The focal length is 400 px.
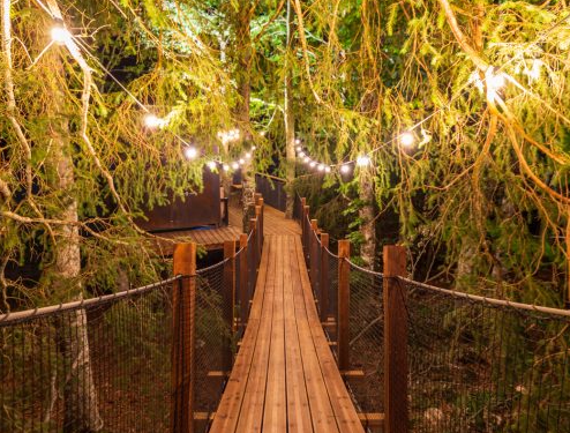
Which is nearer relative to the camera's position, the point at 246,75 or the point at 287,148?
the point at 246,75

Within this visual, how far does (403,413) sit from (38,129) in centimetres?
357

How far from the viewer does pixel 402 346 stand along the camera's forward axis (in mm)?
2816

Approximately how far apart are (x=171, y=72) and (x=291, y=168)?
10666 millimetres

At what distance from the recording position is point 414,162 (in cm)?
534

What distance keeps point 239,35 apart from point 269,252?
671 cm

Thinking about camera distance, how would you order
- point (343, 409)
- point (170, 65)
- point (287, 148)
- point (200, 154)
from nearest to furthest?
point (343, 409), point (170, 65), point (200, 154), point (287, 148)

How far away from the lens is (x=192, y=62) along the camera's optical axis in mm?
4530

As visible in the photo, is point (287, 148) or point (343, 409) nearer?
point (343, 409)

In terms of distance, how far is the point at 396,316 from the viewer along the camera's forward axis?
2823 mm

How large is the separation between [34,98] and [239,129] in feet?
9.02

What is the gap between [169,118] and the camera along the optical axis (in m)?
4.36

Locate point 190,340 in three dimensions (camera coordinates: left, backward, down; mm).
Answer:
(671, -2865, 880)

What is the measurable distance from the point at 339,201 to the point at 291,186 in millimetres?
1812

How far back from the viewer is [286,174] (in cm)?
1602

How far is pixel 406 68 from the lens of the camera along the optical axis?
5.04 meters

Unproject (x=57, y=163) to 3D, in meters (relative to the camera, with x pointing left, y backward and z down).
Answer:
(2.13, -3.76, -0.50)

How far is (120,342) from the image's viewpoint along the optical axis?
333 cm

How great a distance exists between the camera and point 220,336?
4.87 metres

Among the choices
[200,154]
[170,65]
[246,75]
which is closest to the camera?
[170,65]

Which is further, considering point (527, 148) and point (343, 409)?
point (527, 148)

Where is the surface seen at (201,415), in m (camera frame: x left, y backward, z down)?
(0.78, -3.75, 1.86)

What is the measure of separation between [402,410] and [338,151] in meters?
3.60
